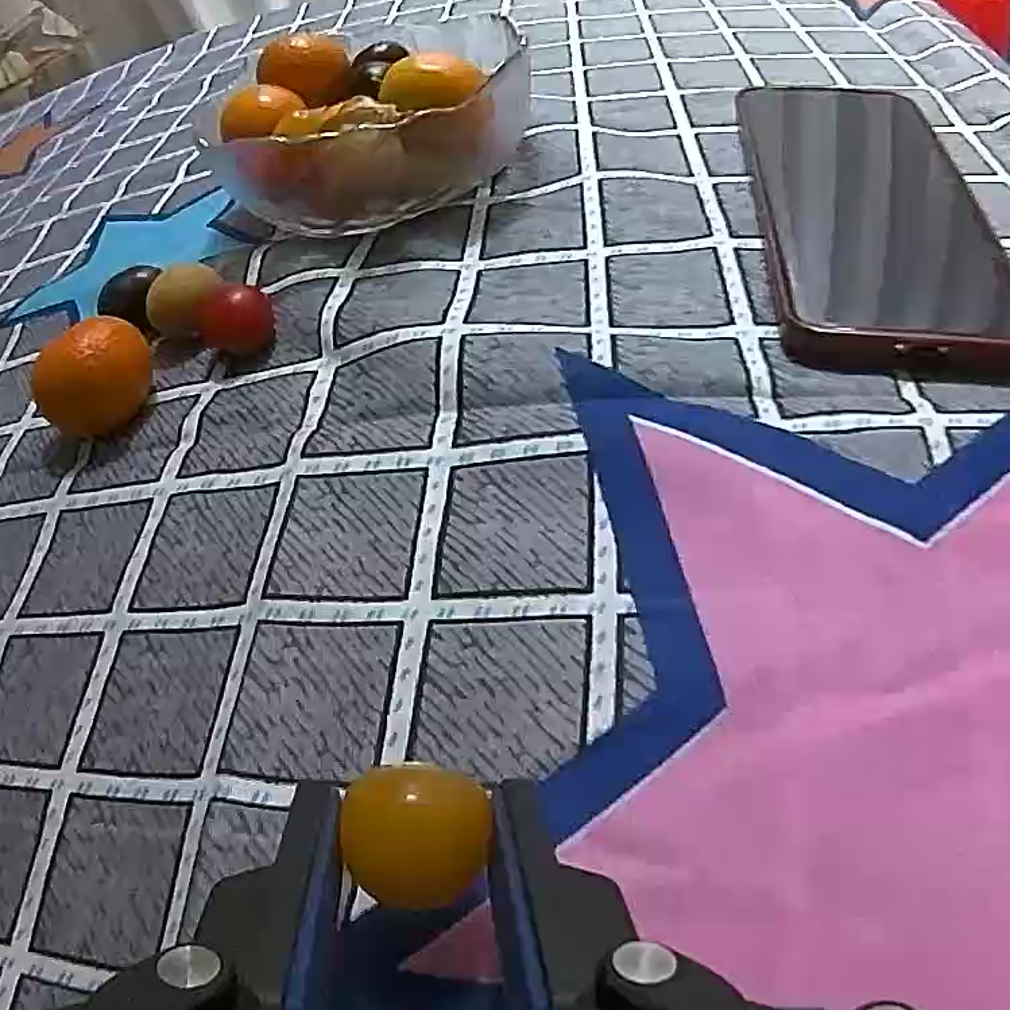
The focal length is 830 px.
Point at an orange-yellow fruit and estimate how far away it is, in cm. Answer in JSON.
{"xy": [411, 820], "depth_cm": 10.8}
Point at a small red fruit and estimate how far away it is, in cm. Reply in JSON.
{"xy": [239, 314], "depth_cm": 23.5}
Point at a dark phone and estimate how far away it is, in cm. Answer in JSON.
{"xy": [890, 273], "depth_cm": 18.6}
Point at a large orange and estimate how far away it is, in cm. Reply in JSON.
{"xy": [96, 370], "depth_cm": 22.5}
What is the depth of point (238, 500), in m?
0.21
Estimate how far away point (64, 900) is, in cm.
15.7
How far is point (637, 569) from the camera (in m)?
0.17
